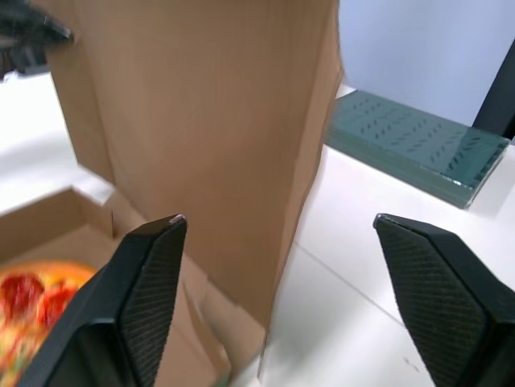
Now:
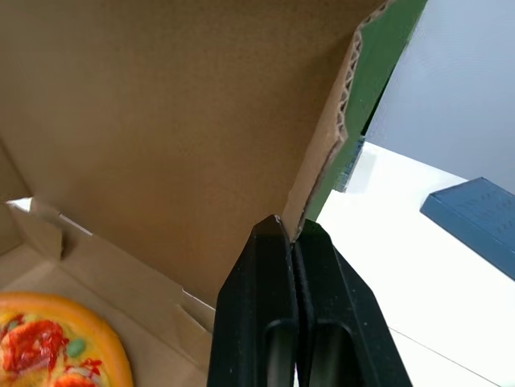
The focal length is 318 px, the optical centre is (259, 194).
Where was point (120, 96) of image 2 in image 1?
[186, 102]
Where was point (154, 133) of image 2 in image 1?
[215, 139]
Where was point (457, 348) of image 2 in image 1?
out of view
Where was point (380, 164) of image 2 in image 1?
out of view
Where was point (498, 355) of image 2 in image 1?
out of view
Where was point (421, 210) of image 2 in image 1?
out of view
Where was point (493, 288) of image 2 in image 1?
out of view
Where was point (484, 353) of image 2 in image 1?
out of view
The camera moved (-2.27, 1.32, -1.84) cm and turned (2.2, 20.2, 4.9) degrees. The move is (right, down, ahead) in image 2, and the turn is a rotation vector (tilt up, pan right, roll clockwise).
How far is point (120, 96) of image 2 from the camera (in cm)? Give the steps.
Same point in image 1: (186, 102)
Lens distortion: small
Without the rotation = (186, 102) rotated by (-2.2, -20.2, -4.9) degrees = (44, 114)
Parallax in x = 44 - 120 = -76 px
Pixels from centre = 44 - 259 = -215 px
Depth = (focal length * move right - pixels from centre * move ahead) / parallax = (318 * (-2.27) - (-215) * (-1.84)) / (-76) = (-721.86 - 395.6) / (-76) = -1117.46 / (-76) = 14.7 cm
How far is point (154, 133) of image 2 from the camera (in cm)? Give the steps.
Same point in image 1: (215, 139)
Lens distortion: small
Without the rotation = (215, 139) rotated by (-2.2, -20.2, -4.9) degrees = (85, 155)
Parallax in x = 85 - 154 = -69 px
Pixels from centre = 85 - 259 = -174 px
Depth = (focal length * move right - pixels from centre * move ahead) / parallax = (318 * (-2.27) - (-174) * (-1.84)) / (-69) = (-721.86 - 320.16) / (-69) = -1042.02 / (-69) = 15.1 cm
